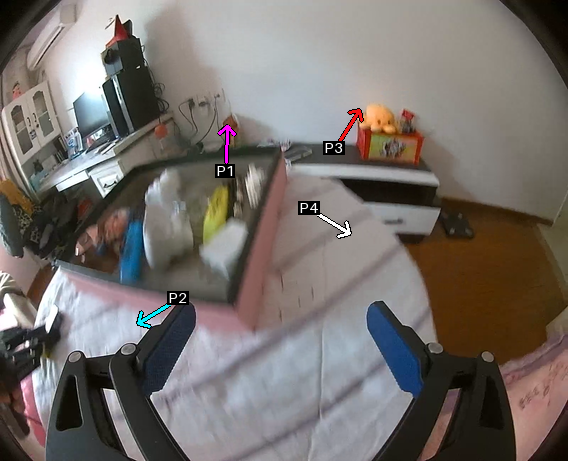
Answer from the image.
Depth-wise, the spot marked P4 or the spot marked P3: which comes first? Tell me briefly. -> The spot marked P4, it seems.
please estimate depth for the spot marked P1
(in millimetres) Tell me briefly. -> It's roughly 1038mm from the lens.
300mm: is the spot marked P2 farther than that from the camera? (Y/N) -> N
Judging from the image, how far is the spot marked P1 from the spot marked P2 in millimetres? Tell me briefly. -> Roughly 1123mm in a straight line.
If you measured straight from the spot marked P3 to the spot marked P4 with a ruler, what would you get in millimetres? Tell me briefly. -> They're about 1076mm apart.
